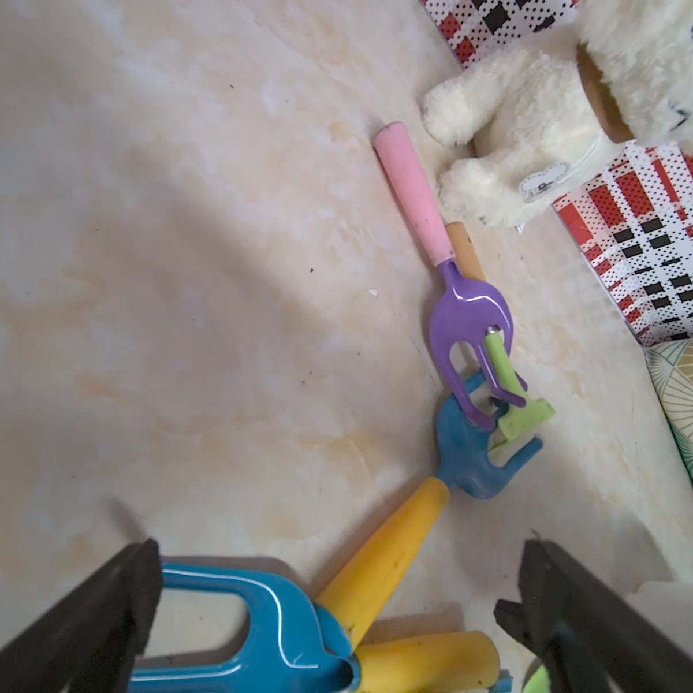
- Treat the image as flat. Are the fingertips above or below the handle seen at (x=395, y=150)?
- Below.
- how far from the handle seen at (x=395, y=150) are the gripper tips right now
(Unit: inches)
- 10.4 inches.
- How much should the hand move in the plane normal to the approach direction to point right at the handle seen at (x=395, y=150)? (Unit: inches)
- Right by 1.7 inches; up by 3.0 inches.
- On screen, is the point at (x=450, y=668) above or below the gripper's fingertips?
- Below.
